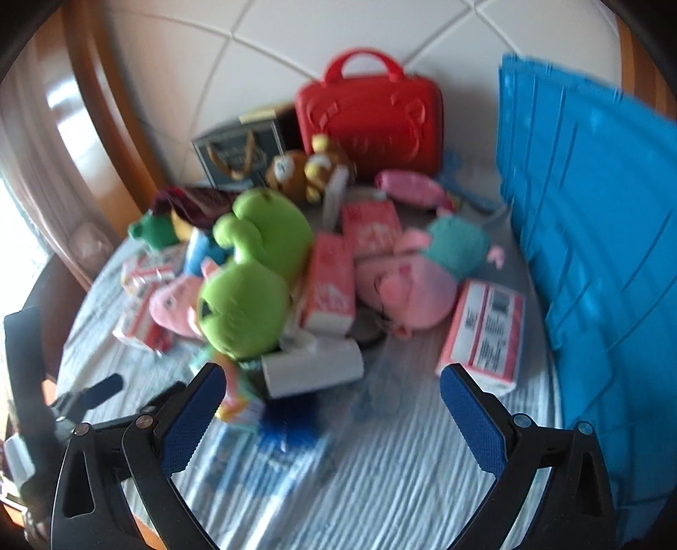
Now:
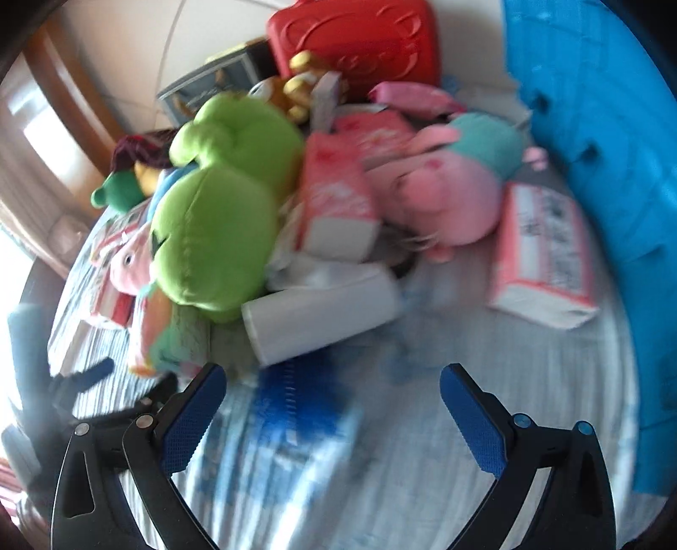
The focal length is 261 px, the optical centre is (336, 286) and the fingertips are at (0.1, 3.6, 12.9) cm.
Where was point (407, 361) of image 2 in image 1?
[369, 406]
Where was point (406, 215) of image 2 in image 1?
[382, 305]
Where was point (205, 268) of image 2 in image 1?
[242, 335]
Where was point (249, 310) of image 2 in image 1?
[264, 362]
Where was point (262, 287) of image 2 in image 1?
[275, 347]
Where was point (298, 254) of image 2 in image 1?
[301, 330]
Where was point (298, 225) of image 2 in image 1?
[302, 311]
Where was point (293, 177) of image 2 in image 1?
[304, 264]
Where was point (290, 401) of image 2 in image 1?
[285, 423]
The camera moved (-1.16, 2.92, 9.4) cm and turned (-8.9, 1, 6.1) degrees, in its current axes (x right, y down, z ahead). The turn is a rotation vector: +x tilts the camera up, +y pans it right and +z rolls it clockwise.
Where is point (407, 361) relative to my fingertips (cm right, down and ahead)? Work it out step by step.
In image 1: (369, 406)
Lens distortion: small
With the camera's turn undone = (369, 406) rotated by (8.9, -1, -6.1) degrees = (372, 356)
Shift in x = 372 - 407 = -35 px
Pixels from centre = 372 - 336 = 36 px
Depth = (focal length · move right - pixels from centre · move ahead) / shift = (261 · (-1.16) - 36 · 9.4) / (-35) = (-302.76 - 338.4) / (-35) = -641.16 / (-35) = 18.3 cm
Right of the camera ≈ 5.3 cm
Down from the camera ≈ 5.6 cm
Offset = (right, down, depth) - fingertips = (5.3, 5.6, 18.3) - (0.1, 3.6, 12.9) = (5.2, 2.0, 5.4) cm
Between the fingers? no
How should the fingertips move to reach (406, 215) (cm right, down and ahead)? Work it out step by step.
In image 1: (382, 305)
Lens distortion: too large to triangulate
Estimated depth ≈ 20.3 cm
Right of the camera ≈ 5.8 cm
Down from the camera ≈ -5.8 cm
Offset = (right, down, depth) - fingertips = (5.8, -5.8, 20.3) - (0.1, 3.6, 12.9) = (5.7, -9.4, 7.4) cm
Between the fingers? no
